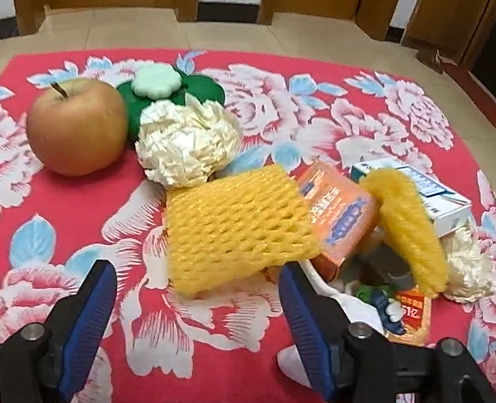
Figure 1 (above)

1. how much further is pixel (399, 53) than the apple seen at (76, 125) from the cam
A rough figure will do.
177 cm
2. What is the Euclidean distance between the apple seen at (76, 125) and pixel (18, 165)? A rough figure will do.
8 cm
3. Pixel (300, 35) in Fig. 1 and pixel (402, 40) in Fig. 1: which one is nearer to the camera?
Pixel (300, 35) in Fig. 1
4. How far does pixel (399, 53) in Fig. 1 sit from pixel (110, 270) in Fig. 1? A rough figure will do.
239 cm
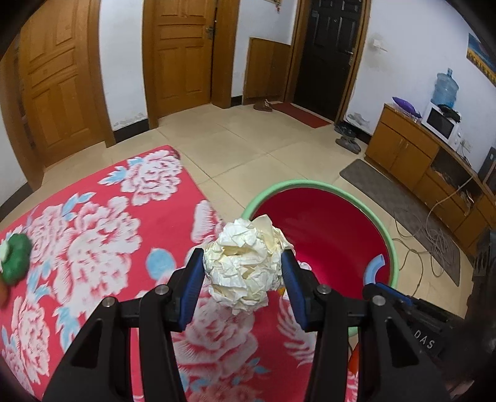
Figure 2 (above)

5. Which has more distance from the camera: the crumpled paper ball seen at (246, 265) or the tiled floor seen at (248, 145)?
The tiled floor
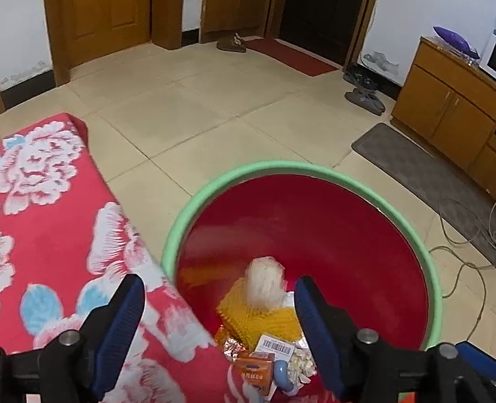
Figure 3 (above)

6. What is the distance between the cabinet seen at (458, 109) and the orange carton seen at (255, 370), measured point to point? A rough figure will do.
160 cm
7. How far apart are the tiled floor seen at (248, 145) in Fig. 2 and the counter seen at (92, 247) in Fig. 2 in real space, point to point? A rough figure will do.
138 cm
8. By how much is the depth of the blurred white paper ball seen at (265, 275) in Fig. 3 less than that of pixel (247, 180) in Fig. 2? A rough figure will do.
76 cm
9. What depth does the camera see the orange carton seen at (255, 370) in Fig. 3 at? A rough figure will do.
30 cm
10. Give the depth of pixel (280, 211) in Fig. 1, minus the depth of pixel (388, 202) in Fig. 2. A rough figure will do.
-97 cm
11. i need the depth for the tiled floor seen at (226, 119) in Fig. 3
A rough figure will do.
133 cm
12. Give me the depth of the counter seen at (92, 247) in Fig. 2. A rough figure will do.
18 cm
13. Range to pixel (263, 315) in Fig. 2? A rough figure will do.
16 cm
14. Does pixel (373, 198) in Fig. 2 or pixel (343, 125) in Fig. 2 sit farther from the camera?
Pixel (343, 125) in Fig. 2
